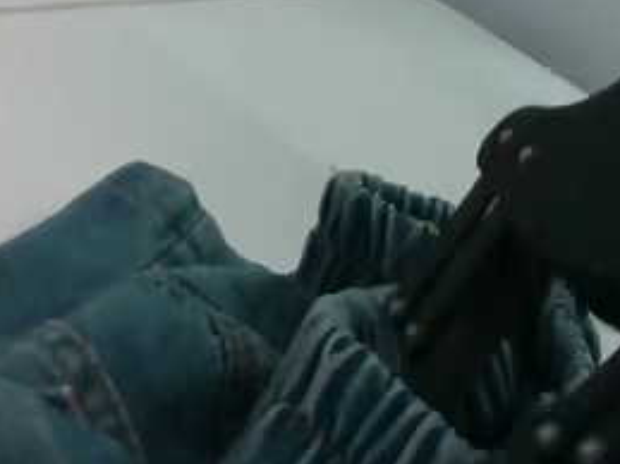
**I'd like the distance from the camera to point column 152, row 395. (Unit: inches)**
14.4in

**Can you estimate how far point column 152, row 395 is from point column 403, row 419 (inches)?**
3.5in

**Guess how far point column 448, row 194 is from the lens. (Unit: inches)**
24.8in

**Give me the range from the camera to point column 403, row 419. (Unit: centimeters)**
29.9cm

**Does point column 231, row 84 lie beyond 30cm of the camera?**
Yep

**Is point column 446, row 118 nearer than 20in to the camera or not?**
Nope

